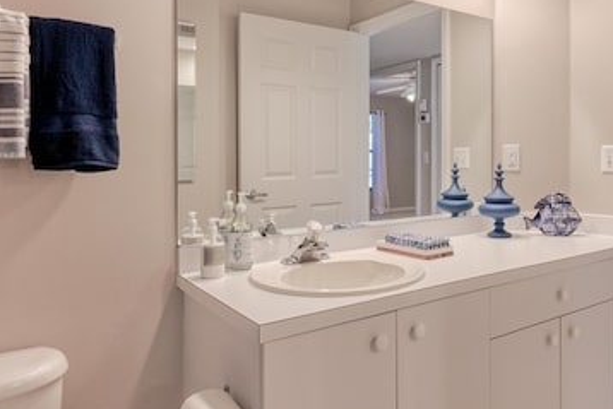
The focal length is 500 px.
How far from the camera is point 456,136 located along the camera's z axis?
2127mm

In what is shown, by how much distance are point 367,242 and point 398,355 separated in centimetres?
66

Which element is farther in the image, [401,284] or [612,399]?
[612,399]

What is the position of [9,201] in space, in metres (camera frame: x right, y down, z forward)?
(-0.70, -0.02, 1.31)

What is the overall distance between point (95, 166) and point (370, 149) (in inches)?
38.2

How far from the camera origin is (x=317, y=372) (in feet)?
3.79

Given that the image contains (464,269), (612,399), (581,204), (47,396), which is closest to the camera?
(47,396)

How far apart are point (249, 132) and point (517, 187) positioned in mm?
1276

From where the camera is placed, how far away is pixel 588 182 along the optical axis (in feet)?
6.79

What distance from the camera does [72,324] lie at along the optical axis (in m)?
1.39

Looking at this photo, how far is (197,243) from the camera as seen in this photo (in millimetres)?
1508

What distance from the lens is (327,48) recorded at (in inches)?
69.7

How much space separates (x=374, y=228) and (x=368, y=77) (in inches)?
22.6

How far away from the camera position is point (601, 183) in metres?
2.01

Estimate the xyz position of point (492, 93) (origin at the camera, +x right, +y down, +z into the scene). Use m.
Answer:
(0.86, -0.51, 2.19)

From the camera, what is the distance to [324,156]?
1.78m

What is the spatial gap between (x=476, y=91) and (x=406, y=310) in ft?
4.25

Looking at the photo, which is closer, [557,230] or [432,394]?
[432,394]

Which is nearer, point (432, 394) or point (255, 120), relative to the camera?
point (432, 394)

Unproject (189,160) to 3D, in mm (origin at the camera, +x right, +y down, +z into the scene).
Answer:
(-336, -136, 1524)

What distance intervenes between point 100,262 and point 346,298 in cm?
67

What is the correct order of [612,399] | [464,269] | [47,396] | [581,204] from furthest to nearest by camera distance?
[581,204] → [612,399] → [464,269] → [47,396]

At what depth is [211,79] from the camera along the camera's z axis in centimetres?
156
